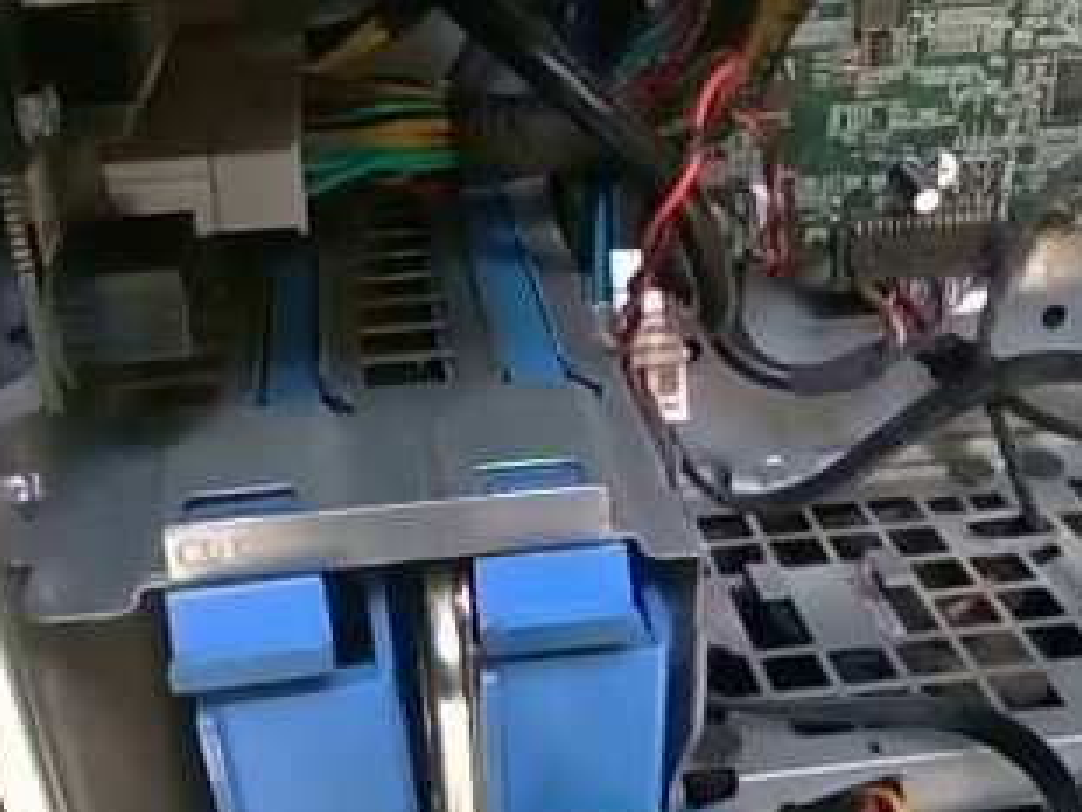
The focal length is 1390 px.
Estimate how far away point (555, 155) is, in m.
0.206
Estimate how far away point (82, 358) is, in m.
0.140
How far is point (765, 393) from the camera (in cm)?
30.3
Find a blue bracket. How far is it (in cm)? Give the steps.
Pixel: (576, 649)
Edge pixels: (480, 697), (665, 686)
Apparent size = √((665 - 480)² + (697 - 686)²) = 185 px
Physical size ≈ 2.0 cm
Distance from the camera = focal length · physical size / apparent size = 1390 · 2.0 / 185 = 15.0 cm
